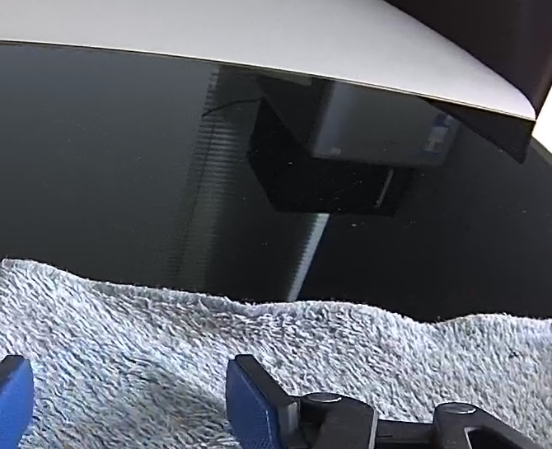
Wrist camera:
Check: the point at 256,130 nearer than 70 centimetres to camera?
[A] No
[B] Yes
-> [B]
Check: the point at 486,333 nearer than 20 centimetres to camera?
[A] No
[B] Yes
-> [A]
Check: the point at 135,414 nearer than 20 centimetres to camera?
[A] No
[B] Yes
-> [B]
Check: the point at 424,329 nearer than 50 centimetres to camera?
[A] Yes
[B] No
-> [A]
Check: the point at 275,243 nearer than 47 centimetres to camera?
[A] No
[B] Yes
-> [B]
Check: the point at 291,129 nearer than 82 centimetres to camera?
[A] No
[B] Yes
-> [B]
